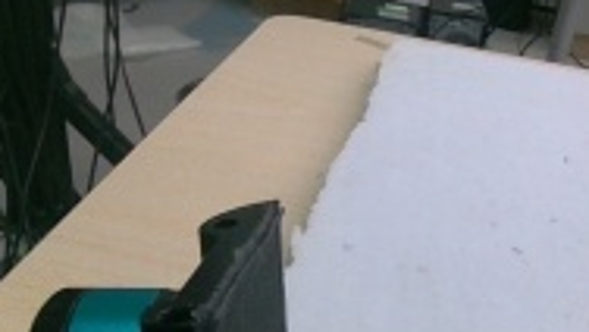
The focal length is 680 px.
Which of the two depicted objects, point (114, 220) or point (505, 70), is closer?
point (114, 220)

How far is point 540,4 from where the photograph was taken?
2800mm

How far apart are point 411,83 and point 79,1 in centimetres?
244.4

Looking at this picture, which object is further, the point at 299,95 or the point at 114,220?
the point at 299,95

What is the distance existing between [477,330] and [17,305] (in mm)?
145

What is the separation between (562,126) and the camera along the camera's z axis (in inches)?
13.39

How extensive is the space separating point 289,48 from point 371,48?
0.058 metres

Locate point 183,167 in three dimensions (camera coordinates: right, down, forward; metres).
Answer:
(-0.047, 0.001, 0.310)

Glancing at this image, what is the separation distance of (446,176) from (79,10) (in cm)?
245.6

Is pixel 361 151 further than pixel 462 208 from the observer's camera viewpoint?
Yes

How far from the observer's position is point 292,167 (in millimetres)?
317

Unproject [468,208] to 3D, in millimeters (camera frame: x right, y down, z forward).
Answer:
(69, 17, 261)

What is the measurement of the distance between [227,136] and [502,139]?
0.439ft

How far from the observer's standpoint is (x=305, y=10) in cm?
259.5

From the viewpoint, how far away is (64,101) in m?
1.228

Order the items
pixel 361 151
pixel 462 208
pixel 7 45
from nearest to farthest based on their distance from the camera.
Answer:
pixel 462 208
pixel 361 151
pixel 7 45

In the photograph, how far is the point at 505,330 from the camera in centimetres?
20.0

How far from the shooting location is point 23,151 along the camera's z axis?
1194 millimetres

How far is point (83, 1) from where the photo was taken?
8.606ft

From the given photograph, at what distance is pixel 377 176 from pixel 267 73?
0.160 m

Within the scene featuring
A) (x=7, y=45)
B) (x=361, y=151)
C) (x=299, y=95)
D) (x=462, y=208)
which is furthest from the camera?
(x=7, y=45)

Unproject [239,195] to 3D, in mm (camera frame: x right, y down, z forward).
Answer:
(-22, 13, 293)

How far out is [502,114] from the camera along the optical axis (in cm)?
34.7
